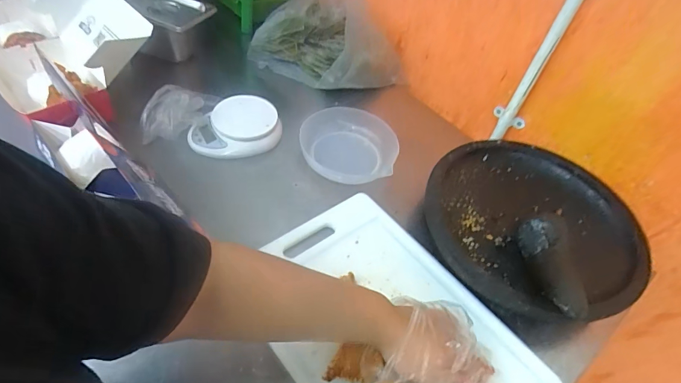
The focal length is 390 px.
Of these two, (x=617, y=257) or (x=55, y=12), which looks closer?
(x=617, y=257)

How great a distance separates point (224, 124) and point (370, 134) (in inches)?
9.86

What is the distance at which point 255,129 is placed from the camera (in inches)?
24.74

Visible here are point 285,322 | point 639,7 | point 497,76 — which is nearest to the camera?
point 285,322

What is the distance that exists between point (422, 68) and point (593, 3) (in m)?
0.319

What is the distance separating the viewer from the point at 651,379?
76.6 centimetres

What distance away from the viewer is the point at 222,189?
600mm

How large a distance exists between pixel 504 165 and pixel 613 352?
47.5 cm

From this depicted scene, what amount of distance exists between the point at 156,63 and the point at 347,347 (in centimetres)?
64.9

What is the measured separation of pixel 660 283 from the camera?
68.0cm

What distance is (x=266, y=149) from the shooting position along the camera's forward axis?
647 millimetres

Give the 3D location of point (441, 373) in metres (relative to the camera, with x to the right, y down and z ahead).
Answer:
(0.095, 0.174, 0.376)

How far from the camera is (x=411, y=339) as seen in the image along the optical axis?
378mm

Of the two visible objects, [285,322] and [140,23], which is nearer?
[285,322]

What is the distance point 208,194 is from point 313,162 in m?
0.171

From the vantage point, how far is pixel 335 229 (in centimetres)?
55.9

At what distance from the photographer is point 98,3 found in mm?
654

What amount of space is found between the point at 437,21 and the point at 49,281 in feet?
2.552

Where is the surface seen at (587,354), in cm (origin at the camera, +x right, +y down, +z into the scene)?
(30.5, 20.3, 50.3)

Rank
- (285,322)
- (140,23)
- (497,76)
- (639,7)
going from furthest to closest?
(497,76) → (140,23) → (639,7) → (285,322)

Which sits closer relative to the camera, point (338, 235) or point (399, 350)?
point (399, 350)

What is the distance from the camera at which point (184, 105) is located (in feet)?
2.023

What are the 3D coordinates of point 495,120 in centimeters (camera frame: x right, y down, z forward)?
(29.0, -13.3, 77.0)
